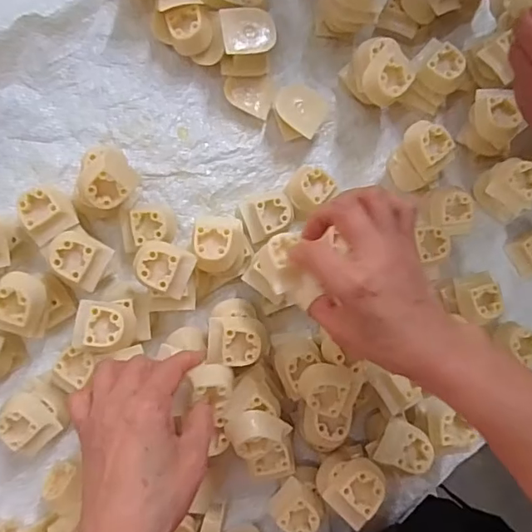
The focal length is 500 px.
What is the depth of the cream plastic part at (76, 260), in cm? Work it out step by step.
Edges: (49, 243), (102, 277)
Actual size ≈ 5.0 cm
Size in the image = sqrt((102 - 49)^2 + (277 - 243)^2) = 63 px
Distance from the camera = focal length * actual size / size in the image = 500 * 5.0 / 63 = 39.7 cm
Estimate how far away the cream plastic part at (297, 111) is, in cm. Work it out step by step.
Edges: (277, 91), (322, 125)
Actual size ≈ 5.2 cm
Size in the image = sqrt((322 - 277)^2 + (125 - 91)^2) = 56 px
Distance from the camera = focal length * actual size / size in the image = 500 * 5.2 / 56 = 46.4 cm
